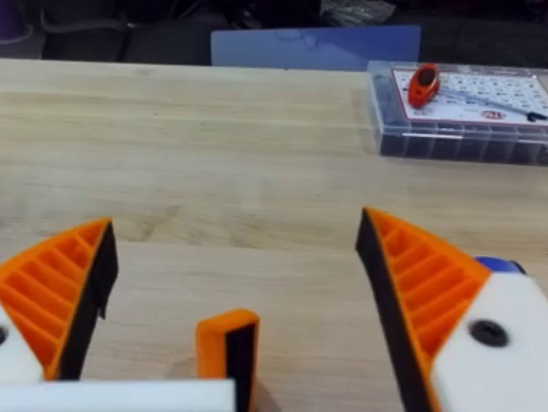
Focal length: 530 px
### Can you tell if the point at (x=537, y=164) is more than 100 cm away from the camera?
nope

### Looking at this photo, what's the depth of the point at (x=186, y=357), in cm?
32.7

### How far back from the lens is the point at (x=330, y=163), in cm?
48.9

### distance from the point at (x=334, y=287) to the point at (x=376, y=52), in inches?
49.4

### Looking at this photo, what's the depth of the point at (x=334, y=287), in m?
0.379

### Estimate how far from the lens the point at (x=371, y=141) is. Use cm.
52.1

